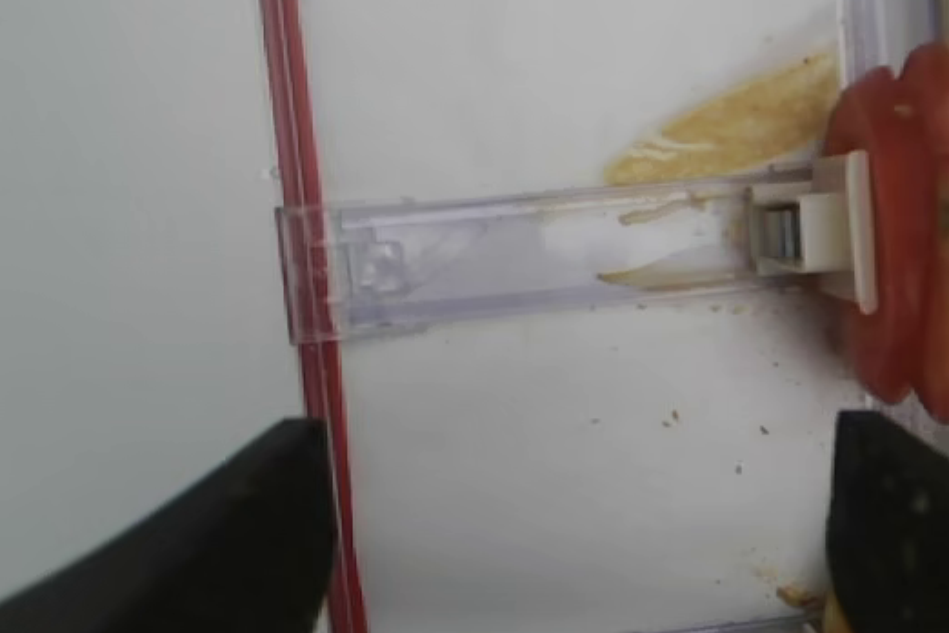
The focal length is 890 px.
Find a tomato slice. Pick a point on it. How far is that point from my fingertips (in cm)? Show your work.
Where the fingertips would meet: at (583, 477), depth ≈ 12.1 cm
Tomato slice: at (875, 122), depth ≈ 21.8 cm
Forward = object depth - fingertip depth = 21.8 - 12.1 = 9.7 cm
Right of the fingertips ≈ 7.2 cm
Down from the fingertips ≈ -6.4 cm
Straight-line distance = sqrt(forward^2 + right^2 + down^2) = sqrt(9.7^2 + 7.2^2 + (-6.4)^2) = 13.7 cm
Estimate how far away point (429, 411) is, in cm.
26.0
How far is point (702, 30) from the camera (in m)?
0.259
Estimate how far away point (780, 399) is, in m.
0.267
